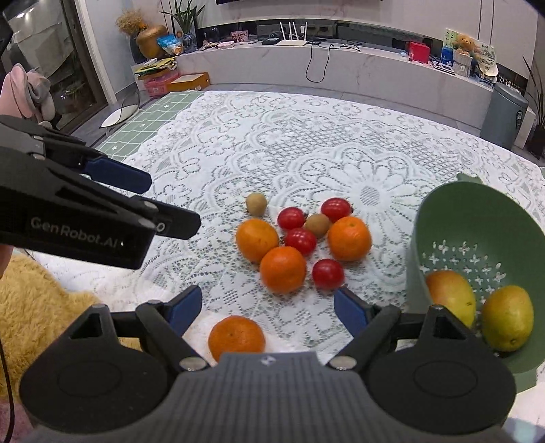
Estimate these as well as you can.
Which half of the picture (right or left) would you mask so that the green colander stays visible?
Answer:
Left.
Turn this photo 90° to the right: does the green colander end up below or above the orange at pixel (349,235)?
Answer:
Below.
